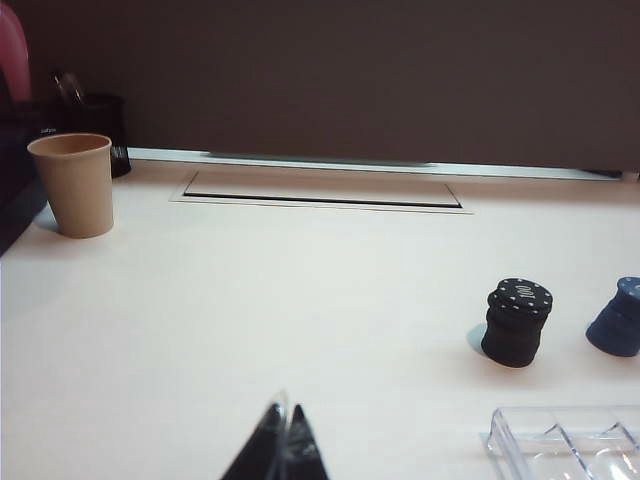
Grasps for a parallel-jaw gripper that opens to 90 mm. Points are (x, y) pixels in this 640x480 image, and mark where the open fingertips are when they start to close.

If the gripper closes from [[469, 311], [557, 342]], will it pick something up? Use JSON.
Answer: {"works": true}

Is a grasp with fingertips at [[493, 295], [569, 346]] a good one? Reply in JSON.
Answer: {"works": true}

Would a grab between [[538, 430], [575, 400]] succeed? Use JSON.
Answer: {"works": false, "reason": "misses"}

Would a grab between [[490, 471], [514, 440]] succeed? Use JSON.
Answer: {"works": false, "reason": "slips"}

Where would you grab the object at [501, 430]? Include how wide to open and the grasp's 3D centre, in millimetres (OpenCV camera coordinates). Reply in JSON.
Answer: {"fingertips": [[492, 406], [515, 468]], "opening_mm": 45, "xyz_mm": [107, 119, 279]}

